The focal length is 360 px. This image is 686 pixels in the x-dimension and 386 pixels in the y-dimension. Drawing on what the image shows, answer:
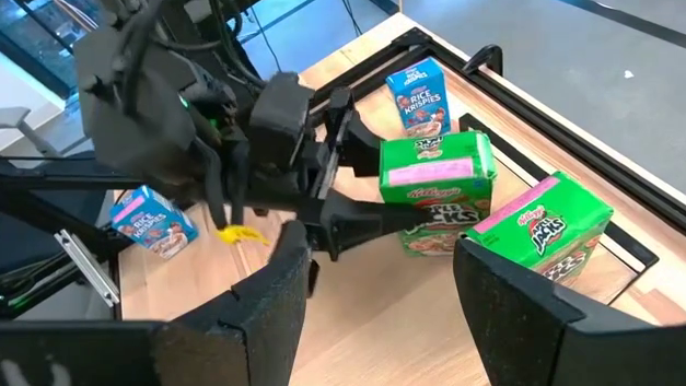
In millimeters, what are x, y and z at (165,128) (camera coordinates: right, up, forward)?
(-107, 39, 215)

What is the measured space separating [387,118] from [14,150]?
135.81 inches

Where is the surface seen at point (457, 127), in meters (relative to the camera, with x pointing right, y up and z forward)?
(0.192, 0.109, 0.588)

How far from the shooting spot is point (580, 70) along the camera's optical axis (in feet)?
5.492

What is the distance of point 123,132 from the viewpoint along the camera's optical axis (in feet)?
0.710

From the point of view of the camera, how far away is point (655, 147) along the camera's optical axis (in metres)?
1.353

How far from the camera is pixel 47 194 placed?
59.4cm

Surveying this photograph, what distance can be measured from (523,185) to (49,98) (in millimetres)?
4028

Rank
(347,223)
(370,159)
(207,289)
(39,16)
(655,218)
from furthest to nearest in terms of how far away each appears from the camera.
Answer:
(39,16), (207,289), (655,218), (370,159), (347,223)

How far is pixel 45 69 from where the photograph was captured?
3075 mm

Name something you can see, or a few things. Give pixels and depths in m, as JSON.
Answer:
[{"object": "held green box", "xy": [435, 185], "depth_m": 0.231}]

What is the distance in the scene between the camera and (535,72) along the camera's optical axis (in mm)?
1760

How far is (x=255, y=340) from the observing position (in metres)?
0.062

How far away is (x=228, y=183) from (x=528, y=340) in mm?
248

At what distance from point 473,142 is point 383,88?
497 mm

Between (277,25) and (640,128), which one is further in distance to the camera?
(277,25)

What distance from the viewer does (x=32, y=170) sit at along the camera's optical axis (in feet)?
1.773

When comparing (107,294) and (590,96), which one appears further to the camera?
(590,96)
